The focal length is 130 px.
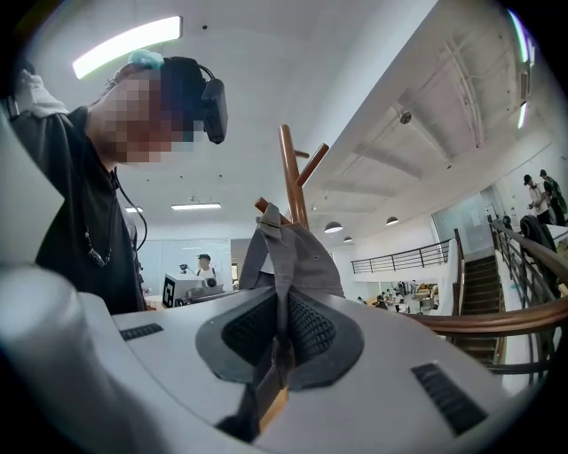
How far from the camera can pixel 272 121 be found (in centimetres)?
208.7

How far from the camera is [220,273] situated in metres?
3.59

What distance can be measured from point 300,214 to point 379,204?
6.51 m

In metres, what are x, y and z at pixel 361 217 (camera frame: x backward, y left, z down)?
(-6.026, -3.732, -0.328)

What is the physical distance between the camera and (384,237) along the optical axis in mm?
5863

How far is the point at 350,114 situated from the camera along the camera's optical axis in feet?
2.18

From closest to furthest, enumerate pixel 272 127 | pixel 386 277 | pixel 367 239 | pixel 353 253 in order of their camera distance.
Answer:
pixel 272 127 < pixel 386 277 < pixel 367 239 < pixel 353 253

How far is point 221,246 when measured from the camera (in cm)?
384.9

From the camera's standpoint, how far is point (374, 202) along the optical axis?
4954 mm

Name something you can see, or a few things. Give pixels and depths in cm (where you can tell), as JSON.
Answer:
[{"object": "cap", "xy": [293, 258]}, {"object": "pole", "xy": [292, 173], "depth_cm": 26.5}]

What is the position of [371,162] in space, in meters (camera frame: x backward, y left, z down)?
(-3.074, -2.328, -1.663)

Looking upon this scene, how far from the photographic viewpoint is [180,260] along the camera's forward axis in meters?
3.48

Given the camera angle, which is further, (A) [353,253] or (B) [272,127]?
(A) [353,253]

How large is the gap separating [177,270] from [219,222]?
2.04m

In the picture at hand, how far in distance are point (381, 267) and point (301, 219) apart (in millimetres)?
7889

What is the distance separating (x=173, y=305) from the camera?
0.16 metres

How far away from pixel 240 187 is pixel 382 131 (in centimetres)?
383.9

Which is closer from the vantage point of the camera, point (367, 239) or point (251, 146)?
point (251, 146)
